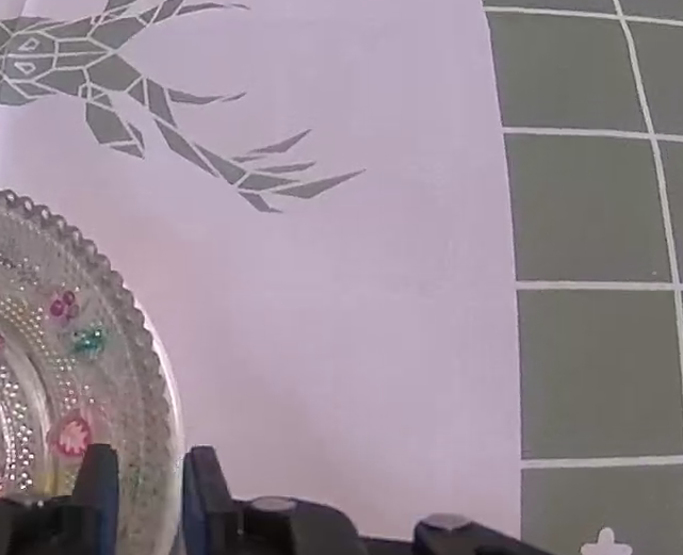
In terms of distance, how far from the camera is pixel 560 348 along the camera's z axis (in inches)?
8.31

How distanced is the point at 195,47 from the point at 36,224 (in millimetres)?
94

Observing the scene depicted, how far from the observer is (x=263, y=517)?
100mm

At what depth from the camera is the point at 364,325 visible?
21.3cm

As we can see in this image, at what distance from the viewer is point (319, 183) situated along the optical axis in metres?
0.228

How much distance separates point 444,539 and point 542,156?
16.2 centimetres

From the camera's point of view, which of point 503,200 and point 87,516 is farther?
point 503,200

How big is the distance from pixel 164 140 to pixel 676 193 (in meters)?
0.157

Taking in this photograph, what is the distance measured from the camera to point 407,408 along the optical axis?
0.204 meters

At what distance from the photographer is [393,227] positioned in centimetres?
22.3

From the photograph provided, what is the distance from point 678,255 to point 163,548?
16.3cm

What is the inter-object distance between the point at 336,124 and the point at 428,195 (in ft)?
0.116

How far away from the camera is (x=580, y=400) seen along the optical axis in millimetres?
206

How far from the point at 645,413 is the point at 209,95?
158 mm

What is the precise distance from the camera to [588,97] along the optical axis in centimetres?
24.1

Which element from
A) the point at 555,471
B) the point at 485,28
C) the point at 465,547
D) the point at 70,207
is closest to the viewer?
the point at 465,547

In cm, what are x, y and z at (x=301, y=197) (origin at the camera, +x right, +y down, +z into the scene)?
(-1.1, -2.3, 22.7)

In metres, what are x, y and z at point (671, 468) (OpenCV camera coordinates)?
(0.091, 0.050, 0.199)

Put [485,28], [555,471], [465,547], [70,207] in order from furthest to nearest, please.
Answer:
[485,28], [70,207], [555,471], [465,547]

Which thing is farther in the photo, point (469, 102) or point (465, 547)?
point (469, 102)

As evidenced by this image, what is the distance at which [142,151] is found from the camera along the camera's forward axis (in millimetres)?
232

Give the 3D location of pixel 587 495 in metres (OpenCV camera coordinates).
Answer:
(0.066, 0.055, 0.196)
